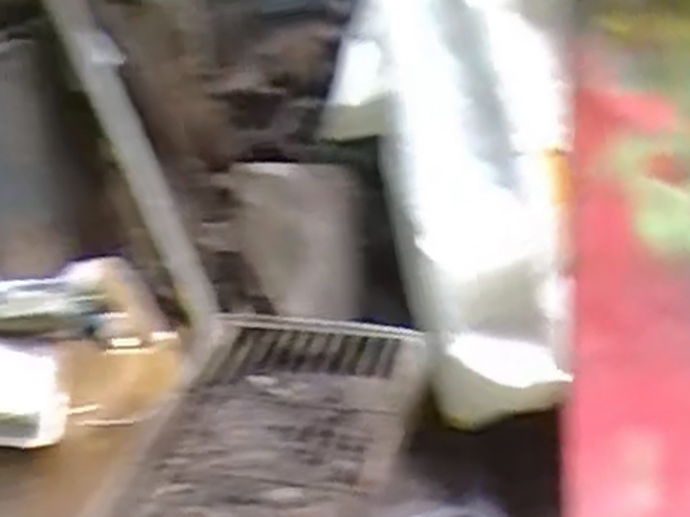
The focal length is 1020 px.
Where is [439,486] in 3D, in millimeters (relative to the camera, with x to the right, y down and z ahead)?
(225, 546, 2448)

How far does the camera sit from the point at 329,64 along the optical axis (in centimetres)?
205.5

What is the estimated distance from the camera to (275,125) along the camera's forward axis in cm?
214.6

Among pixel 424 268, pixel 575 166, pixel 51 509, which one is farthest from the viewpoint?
pixel 424 268

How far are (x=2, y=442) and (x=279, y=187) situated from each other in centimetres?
93.8

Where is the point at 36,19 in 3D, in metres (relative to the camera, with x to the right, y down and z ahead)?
(-0.494, -0.383, 1.609)

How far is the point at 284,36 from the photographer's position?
1999 mm

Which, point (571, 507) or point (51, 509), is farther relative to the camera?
point (571, 507)

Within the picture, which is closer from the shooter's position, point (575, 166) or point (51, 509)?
point (51, 509)

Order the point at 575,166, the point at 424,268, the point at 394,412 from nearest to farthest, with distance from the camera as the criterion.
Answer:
1. the point at 394,412
2. the point at 575,166
3. the point at 424,268

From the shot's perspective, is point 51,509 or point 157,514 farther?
point 51,509

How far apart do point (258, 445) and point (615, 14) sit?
2.656 ft

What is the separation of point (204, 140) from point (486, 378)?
0.74 m

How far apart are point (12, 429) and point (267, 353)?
39.7 cm

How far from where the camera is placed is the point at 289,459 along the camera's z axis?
136.9cm

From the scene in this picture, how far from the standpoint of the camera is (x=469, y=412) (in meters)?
2.19

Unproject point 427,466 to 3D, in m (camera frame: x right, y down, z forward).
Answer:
(0.193, 0.495, 2.429)

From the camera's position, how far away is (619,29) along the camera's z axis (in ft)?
5.08

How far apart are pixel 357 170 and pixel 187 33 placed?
0.52 m

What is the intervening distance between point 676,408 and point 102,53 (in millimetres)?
1245

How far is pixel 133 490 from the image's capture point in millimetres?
1323

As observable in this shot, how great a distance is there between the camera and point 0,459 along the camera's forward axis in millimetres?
1549

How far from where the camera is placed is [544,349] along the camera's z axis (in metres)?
2.00
